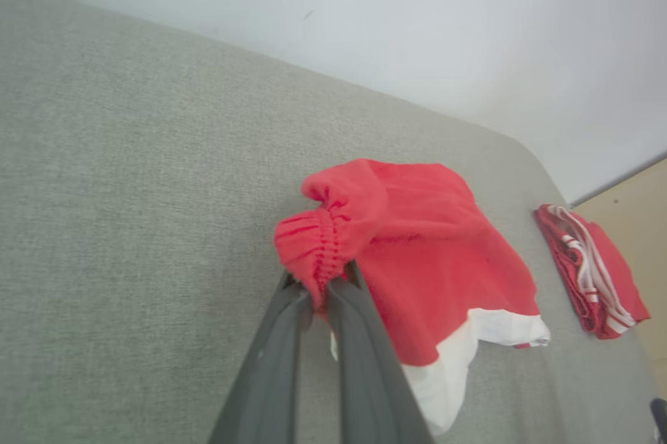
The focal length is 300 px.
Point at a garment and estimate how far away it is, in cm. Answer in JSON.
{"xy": [591, 266], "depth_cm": 34.1}
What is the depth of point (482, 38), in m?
0.504
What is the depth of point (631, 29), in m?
0.518
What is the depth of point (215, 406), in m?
0.152
